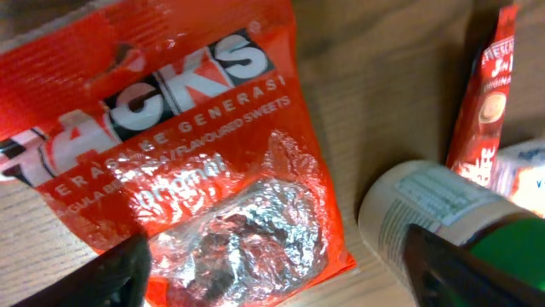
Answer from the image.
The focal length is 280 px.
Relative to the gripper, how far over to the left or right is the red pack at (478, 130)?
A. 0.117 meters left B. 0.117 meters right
B

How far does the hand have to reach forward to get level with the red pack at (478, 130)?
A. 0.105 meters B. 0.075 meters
B

